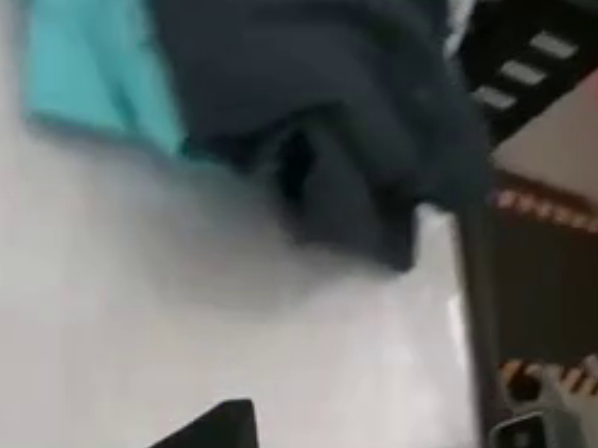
The spot at pixel (x=441, y=73) has a depth from the camera of 0.41m.
The spot at pixel (x=383, y=400) has a depth from the camera of 0.43m.
The spot at pixel (x=391, y=432) has a depth from the camera of 0.42m.
The spot at pixel (x=410, y=88) has a depth from the camera of 0.40m.
The spot at pixel (x=228, y=54) has a depth from the camera of 0.37m.
The spot at pixel (x=294, y=289) has a depth from the camera of 0.44m.
The real-world distance between the spot at pixel (x=391, y=432) and the spot at pixel (x=410, y=88) is approximately 0.19m.
Looking through the camera, the spot at pixel (x=71, y=158) is about 0.40m away.
